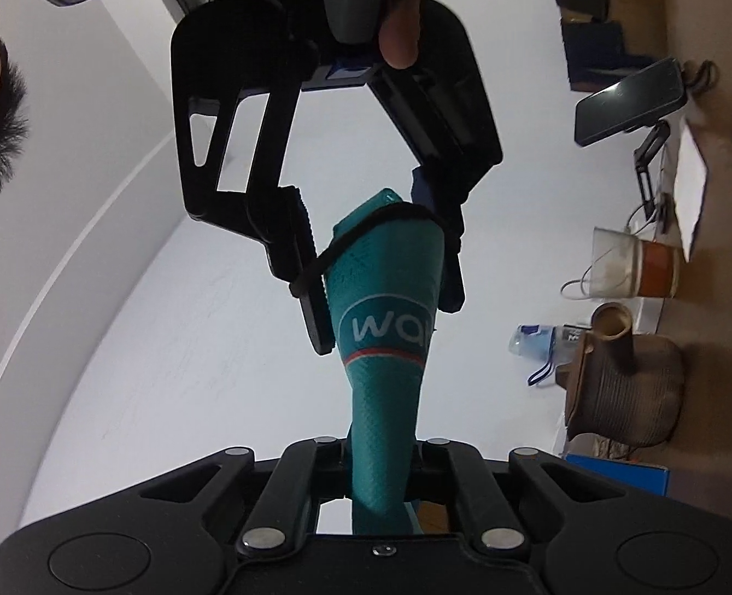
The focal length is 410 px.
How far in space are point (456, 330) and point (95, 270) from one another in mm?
1508

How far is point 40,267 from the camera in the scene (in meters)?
1.34

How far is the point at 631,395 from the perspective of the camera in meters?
0.29

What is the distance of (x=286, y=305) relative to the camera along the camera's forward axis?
108.9 cm

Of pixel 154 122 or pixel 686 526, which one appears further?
pixel 154 122

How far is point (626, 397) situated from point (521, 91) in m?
1.10

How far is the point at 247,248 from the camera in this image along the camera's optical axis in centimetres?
132.1

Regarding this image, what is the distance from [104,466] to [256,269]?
827 mm

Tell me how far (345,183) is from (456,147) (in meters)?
1.14

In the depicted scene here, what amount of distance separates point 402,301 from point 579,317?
0.77m

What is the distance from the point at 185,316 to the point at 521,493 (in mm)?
1340

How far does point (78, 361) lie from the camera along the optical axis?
1.38 meters

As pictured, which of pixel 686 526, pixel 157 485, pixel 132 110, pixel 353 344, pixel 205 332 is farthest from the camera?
pixel 132 110

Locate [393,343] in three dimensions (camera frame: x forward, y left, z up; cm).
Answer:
(10.3, -0.7, -1.2)

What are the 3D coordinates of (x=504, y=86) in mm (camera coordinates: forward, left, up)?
(1097, -421, 671)

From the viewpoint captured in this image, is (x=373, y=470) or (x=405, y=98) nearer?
(x=373, y=470)

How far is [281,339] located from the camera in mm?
1031

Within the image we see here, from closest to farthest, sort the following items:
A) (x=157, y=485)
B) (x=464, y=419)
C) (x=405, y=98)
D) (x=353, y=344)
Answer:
(x=157, y=485) < (x=353, y=344) < (x=405, y=98) < (x=464, y=419)

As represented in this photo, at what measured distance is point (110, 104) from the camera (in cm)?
154.0

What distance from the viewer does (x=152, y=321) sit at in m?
1.34

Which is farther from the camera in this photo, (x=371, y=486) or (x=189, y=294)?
(x=189, y=294)

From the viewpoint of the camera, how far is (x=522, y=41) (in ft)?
3.13

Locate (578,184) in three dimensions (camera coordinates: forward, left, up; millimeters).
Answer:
(937, -551, 308)
